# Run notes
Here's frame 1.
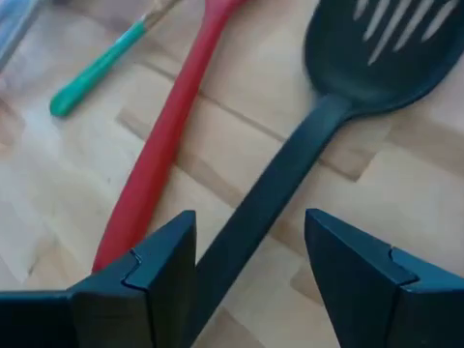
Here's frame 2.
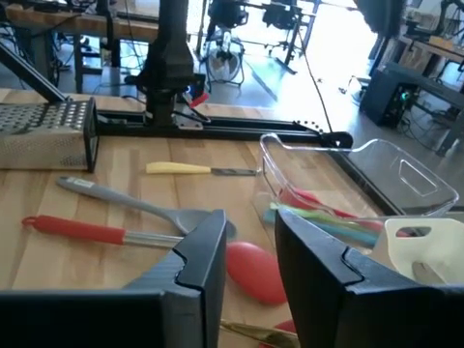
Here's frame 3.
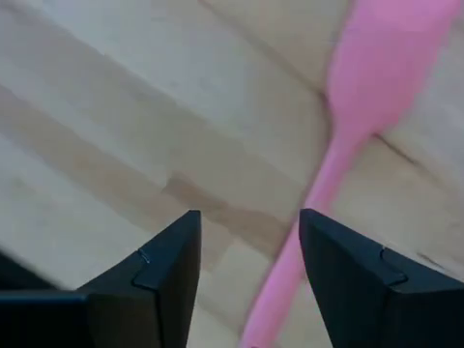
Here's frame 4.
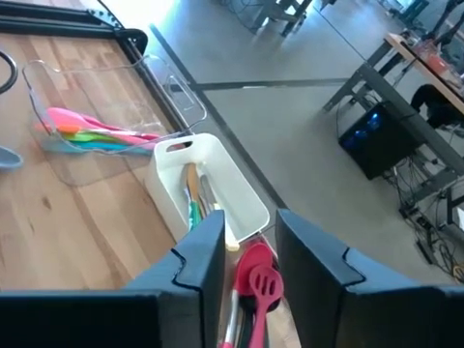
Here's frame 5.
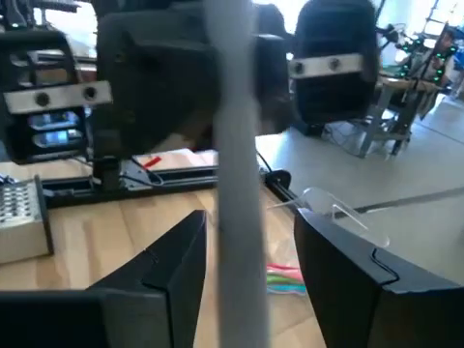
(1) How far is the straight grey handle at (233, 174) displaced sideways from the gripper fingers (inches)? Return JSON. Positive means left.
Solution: {"left_in": 0.3}
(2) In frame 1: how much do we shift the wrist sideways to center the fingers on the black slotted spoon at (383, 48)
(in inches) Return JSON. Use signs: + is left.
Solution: {"left_in": -2.6}
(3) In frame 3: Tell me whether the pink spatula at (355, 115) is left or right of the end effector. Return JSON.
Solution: {"value": "right"}
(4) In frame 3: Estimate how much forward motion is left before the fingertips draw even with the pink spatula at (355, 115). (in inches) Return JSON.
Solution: {"value_in": 1.8}
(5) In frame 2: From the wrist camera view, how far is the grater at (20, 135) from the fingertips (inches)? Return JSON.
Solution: {"value_in": 17.6}
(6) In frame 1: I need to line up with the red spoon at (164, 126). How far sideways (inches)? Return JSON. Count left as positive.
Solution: {"left_in": 1.8}
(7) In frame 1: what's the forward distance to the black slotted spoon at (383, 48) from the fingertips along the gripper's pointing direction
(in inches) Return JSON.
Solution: {"value_in": 2.7}
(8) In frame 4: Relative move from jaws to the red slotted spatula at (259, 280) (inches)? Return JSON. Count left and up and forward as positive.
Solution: {"left_in": -1.5, "up_in": -10.2, "forward_in": 11.3}
